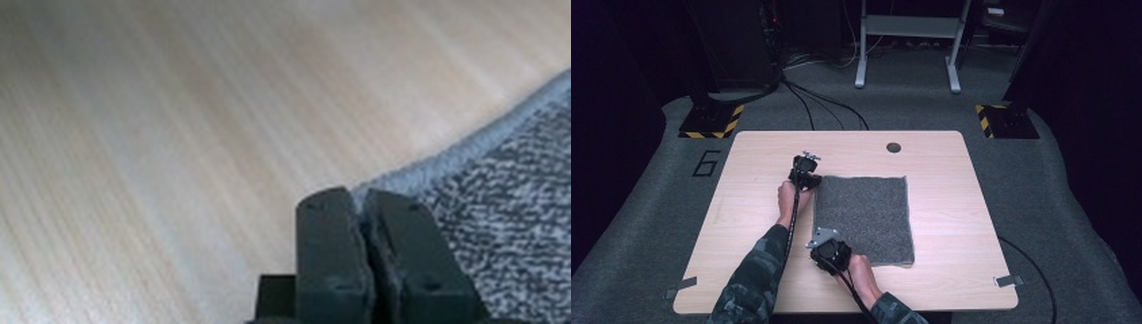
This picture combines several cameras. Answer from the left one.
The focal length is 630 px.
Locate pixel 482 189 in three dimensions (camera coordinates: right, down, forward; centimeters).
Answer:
(4.2, 0.6, 13.3)

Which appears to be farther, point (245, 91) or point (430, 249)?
point (245, 91)

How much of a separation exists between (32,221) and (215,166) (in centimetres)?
3.8

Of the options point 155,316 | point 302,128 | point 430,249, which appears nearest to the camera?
point 430,249

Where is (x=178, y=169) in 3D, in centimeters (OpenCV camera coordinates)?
(-2.2, 0.2, 13.4)

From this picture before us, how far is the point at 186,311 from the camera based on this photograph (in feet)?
0.389

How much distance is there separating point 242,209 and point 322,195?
33 millimetres

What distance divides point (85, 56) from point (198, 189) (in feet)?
0.145

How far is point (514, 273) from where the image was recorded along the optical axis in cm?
12.2

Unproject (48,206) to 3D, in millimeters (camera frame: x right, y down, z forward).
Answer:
(-48, 9, 129)

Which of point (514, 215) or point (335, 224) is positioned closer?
point (335, 224)

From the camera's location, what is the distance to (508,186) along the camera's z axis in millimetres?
133

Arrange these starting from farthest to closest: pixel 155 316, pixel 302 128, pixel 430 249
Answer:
pixel 302 128
pixel 155 316
pixel 430 249

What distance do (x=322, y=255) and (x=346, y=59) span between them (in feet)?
0.253

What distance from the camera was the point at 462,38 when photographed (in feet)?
0.501

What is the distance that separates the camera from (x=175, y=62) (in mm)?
148

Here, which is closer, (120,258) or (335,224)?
(335,224)

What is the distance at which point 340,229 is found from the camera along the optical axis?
88 mm

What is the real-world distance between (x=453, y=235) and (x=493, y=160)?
0.021 m

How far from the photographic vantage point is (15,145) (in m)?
0.136

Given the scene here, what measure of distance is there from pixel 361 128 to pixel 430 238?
5.7 cm

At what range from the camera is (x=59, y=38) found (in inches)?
5.93

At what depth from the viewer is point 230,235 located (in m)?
0.127
